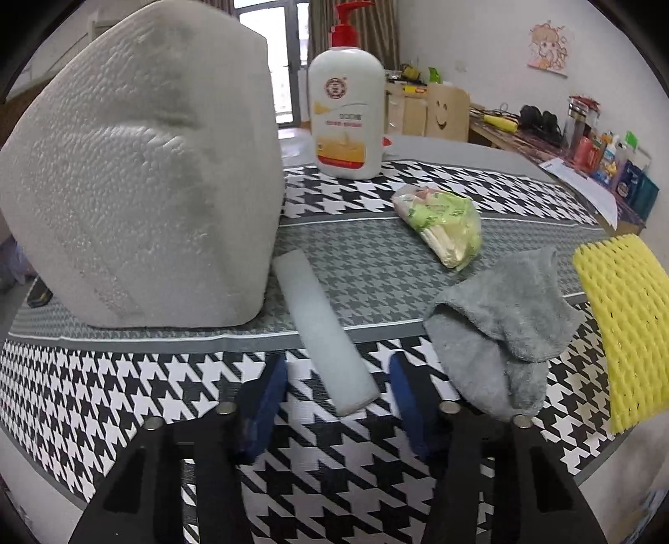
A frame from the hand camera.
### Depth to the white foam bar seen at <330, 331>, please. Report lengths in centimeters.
Its depth is about 13.4 cm.

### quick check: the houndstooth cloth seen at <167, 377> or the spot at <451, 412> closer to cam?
I'd say the spot at <451, 412>.

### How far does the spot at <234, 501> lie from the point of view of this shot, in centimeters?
It's 4.3 cm away.

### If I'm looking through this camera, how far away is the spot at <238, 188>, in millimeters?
I'd say 108 mm.

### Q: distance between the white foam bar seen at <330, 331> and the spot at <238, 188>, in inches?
That's roughly 3.4 in.

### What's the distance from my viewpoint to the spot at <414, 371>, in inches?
Approximately 3.9 in.

